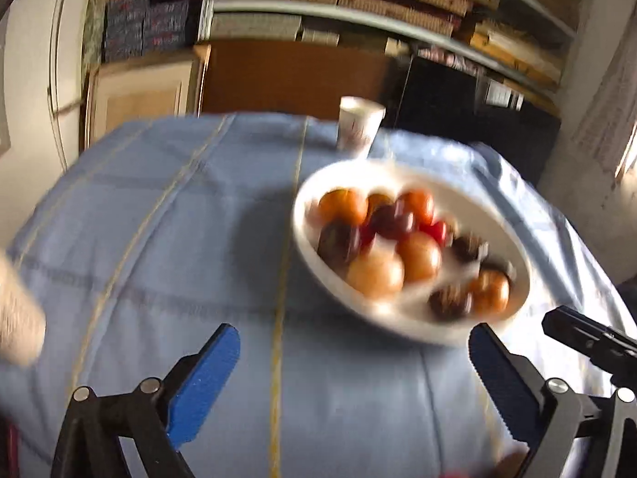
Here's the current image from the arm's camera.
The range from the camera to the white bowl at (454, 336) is 7.2 in.
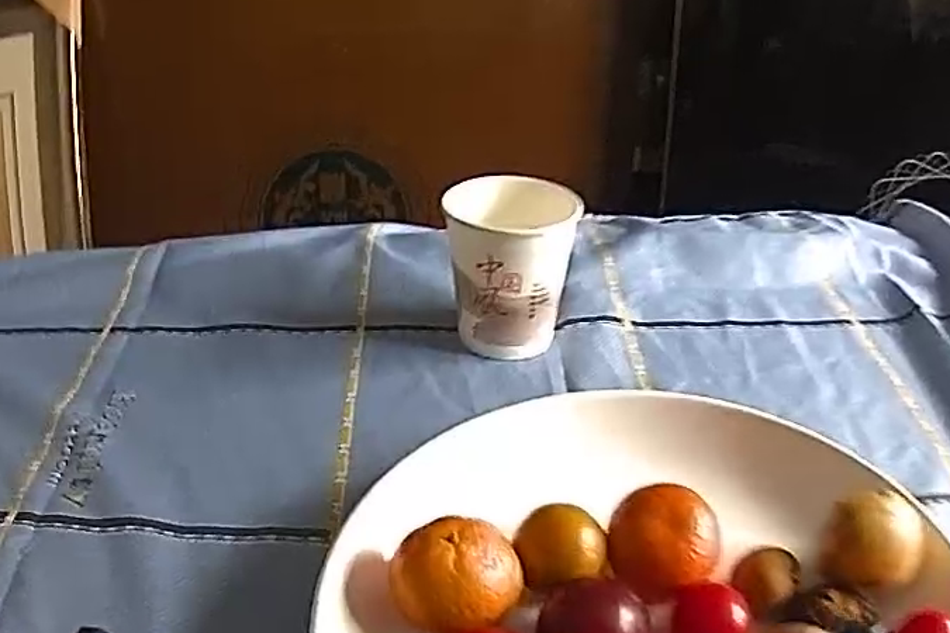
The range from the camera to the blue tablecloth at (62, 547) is 14.0 in.
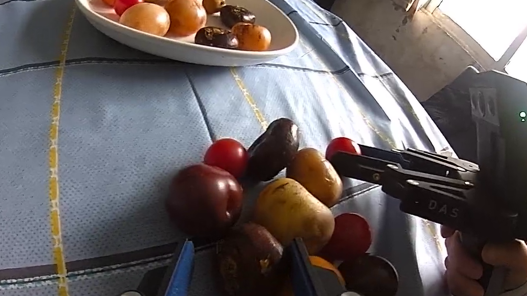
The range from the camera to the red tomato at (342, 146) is 8.2 in.
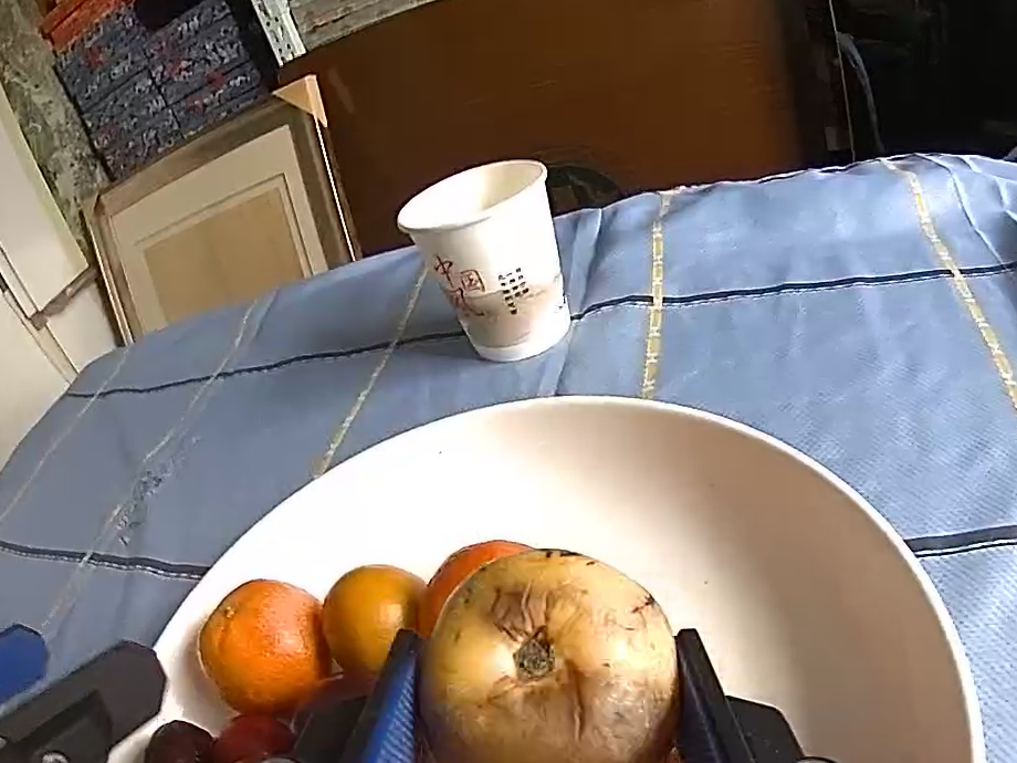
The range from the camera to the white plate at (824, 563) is 7.1 in.
